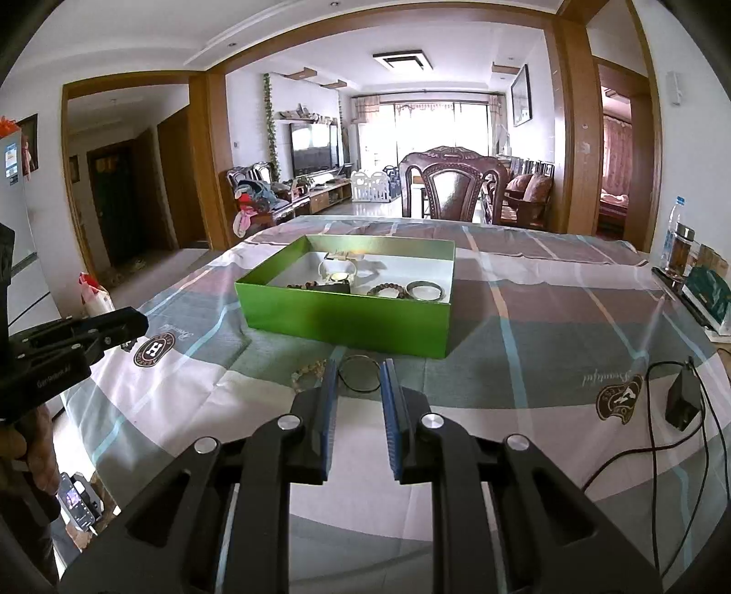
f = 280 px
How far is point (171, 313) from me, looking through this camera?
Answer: Estimated at 0.44 m.
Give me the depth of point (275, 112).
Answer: Approximately 3.42 m.
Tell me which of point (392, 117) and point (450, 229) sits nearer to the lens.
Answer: Point (450, 229).
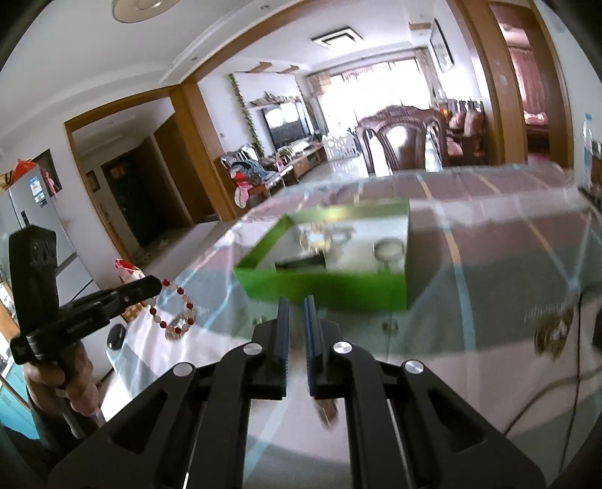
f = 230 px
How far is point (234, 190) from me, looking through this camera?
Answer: Estimated at 3.46 m.
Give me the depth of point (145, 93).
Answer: Approximately 2.15 m.
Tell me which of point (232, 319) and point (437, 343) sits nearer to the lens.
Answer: Point (437, 343).
